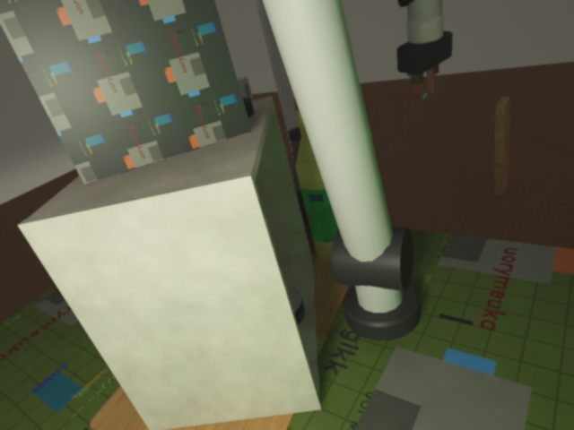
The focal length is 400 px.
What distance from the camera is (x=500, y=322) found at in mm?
547

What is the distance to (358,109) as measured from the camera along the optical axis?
1.293ft

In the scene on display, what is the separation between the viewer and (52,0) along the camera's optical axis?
0.369 m

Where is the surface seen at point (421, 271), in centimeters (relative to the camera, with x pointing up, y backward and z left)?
(-9.6, -67.5, -22.6)

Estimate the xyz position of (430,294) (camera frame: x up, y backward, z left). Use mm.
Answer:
(-124, -625, -224)

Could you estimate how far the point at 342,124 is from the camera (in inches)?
15.49

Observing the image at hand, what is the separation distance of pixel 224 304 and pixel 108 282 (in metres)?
0.120

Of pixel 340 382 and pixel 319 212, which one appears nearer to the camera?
pixel 340 382

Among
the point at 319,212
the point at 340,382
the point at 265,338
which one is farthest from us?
the point at 319,212

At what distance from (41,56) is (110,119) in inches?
3.18

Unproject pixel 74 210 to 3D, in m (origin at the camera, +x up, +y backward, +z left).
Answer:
(0.005, -0.376, 0.200)

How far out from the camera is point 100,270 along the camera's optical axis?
0.400 metres

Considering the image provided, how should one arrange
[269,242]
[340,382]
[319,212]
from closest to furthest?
[269,242] < [340,382] < [319,212]

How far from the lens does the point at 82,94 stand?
0.407m

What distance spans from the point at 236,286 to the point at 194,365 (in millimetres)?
129

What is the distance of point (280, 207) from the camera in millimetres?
705

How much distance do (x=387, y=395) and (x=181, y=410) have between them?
25.7 centimetres

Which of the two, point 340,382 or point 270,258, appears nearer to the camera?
point 270,258

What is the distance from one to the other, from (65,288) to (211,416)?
0.242 metres

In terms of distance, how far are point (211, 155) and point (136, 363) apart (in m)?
0.256

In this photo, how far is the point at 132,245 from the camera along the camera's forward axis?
1.262 feet

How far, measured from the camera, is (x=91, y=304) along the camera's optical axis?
0.422m
